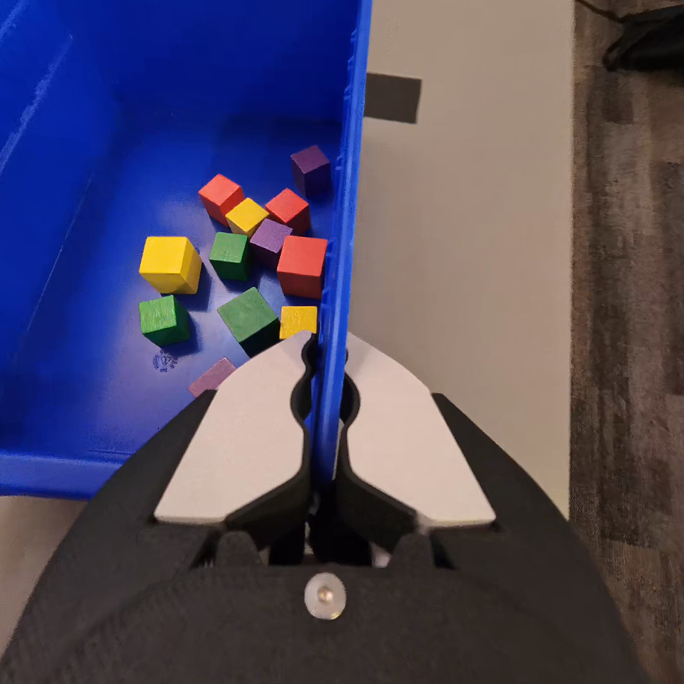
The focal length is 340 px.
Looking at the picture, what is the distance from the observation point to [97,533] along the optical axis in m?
0.057

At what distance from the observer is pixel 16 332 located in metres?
0.199

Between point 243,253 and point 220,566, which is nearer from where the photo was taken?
point 220,566

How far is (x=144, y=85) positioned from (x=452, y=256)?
26.0cm

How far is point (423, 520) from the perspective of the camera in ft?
0.207

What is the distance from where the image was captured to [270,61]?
0.803 ft

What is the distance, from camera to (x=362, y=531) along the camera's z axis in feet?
0.238

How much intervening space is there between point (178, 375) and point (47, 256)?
12.2 centimetres

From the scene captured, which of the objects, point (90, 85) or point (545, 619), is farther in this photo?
point (90, 85)

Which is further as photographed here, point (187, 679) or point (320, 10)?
point (320, 10)

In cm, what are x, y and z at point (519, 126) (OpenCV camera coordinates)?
(13.6, -16.6, 28.1)

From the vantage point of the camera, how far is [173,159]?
257mm

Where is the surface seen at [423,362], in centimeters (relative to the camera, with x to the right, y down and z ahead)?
(5.1, 1.4, 22.0)

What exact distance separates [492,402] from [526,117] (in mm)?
229

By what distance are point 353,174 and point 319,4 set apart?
173 mm

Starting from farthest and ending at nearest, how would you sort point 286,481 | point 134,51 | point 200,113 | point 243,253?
point 200,113 > point 134,51 > point 243,253 > point 286,481

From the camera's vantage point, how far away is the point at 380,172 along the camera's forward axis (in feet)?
0.873

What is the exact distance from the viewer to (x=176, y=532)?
5.8cm

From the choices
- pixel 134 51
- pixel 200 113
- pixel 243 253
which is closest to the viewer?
pixel 243 253

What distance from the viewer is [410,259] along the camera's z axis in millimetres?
243

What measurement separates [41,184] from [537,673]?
12.06 inches

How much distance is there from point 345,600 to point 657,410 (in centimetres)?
157.3

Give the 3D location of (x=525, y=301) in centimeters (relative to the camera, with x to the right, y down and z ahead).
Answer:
(12.0, -2.6, 23.4)
